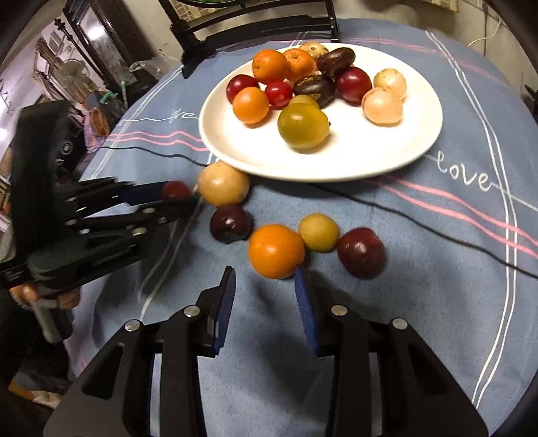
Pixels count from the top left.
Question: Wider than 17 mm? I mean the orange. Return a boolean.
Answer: True

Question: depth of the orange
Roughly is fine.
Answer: 119 mm

